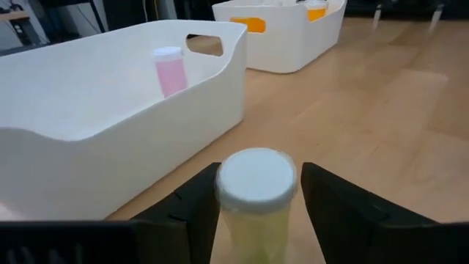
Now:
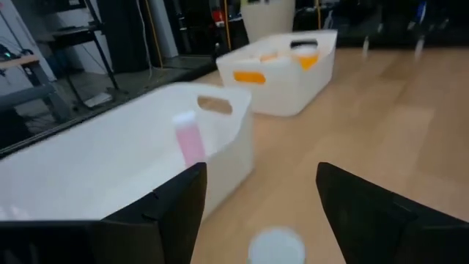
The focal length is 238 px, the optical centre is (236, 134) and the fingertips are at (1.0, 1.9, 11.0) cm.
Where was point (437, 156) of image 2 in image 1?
[451, 117]
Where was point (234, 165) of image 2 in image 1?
[220, 105]
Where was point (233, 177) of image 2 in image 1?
[219, 120]
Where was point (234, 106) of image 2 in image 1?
[224, 43]
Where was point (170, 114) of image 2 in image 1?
[153, 47]
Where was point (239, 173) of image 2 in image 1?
[229, 119]
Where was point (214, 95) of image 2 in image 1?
[205, 33]
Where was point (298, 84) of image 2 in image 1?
[301, 38]
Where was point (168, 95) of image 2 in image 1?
[153, 29]
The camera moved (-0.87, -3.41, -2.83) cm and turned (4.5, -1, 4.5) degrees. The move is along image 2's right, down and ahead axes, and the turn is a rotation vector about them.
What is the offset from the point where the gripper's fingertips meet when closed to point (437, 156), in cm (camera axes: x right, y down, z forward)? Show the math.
In image 1: (451, 117)
Lens distortion: small
Corrected for the turn = (451, 117) rotated by (-4.5, 1, -4.5) degrees = (456, 118)
Shift in y = 118 - 156 = -38 px
Pixels from centre = 118 - 134 = -16 px
Depth = (focal length * move down - pixels from centre * move ahead) / shift = (238 * (-3.41) - (-16) * (-2.83)) / (-38) = (-811.58 - 45.28) / (-38) = -856.86 / (-38) = 22.5 cm
Right of the camera: about 19.3 cm
Down from the camera: about 2.1 cm
Offset = (right, down, depth) - fingertips = (19.3, 2.1, 22.5) - (1.0, 1.9, 11.0) = (18.3, 0.2, 11.5) cm
Between the fingers? no
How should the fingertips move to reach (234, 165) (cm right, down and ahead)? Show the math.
In image 1: (220, 105)
Lens distortion: small
Corrected for the turn = (220, 105) rotated by (-4.5, 1, -4.5) degrees = (223, 125)
Shift in y = 125 - 165 = -40 px
Pixels from centre = 125 - 134 = -9 px
Depth = (focal length * move down - pixels from centre * move ahead) / shift = (238 * (-3.41) - (-9) * (-2.83)) / (-40) = (-811.58 - 25.47) / (-40) = -837.05 / (-40) = 20.9 cm
Right of the camera = (x - centre x) * depth / focal length = (234 - 236) * 20.9 / 238 = -0.2 cm
Down from the camera = (y - centre y) * depth / focal length = (165 - 134) * 20.9 / 238 = 2.7 cm
Offset = (right, down, depth) - fingertips = (-0.2, 2.7, 20.9) - (1.0, 1.9, 11.0) = (-1.2, 0.8, 9.9) cm
Between the fingers? no
